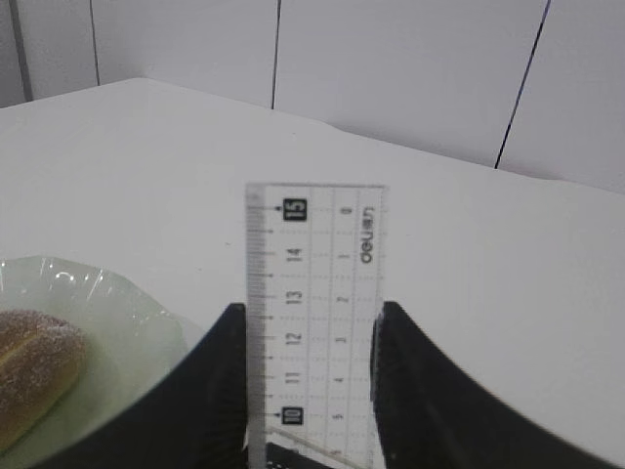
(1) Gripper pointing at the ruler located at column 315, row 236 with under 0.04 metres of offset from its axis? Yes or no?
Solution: Yes
